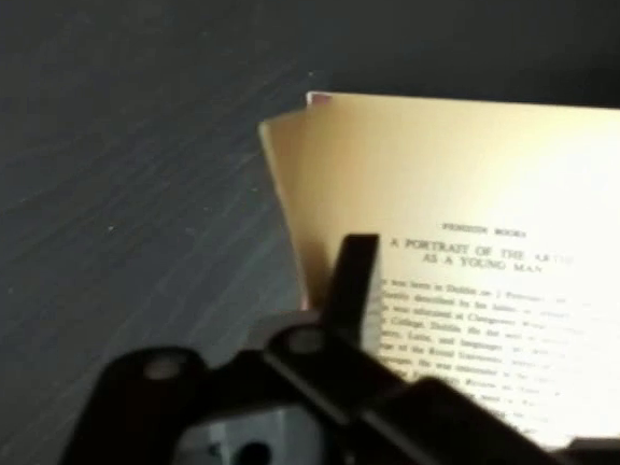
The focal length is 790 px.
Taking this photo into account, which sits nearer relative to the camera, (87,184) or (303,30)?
(303,30)

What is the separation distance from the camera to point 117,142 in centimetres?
26.9

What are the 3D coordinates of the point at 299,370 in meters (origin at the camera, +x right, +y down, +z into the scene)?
(-0.001, 0.019, 0.111)

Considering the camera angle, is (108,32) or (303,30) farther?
(108,32)

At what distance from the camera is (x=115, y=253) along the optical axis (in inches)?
10.86

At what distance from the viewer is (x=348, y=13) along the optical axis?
0.235m

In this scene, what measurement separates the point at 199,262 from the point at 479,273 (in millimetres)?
92

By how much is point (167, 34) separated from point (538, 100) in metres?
0.119

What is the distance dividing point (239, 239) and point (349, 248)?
0.114 meters

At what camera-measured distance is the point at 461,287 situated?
232 millimetres

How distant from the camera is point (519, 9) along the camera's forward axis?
0.216 metres

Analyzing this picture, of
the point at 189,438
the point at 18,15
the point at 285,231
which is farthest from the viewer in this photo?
the point at 18,15

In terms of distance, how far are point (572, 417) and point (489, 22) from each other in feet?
0.388

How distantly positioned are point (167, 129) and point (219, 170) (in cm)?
2.2

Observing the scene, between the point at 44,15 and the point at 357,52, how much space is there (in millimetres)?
107

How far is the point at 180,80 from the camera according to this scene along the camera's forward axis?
0.258 metres

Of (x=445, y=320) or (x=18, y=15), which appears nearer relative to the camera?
(x=445, y=320)

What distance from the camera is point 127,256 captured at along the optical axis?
0.901 ft

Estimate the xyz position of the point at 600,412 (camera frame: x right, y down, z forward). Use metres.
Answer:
(0.084, 0.053, 0.224)

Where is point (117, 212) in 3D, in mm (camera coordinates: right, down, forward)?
(-62, -7, 273)

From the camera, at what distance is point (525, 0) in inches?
8.47

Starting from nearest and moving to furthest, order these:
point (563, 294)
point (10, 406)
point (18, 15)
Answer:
point (563, 294), point (18, 15), point (10, 406)

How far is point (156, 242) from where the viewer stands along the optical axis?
0.270 metres
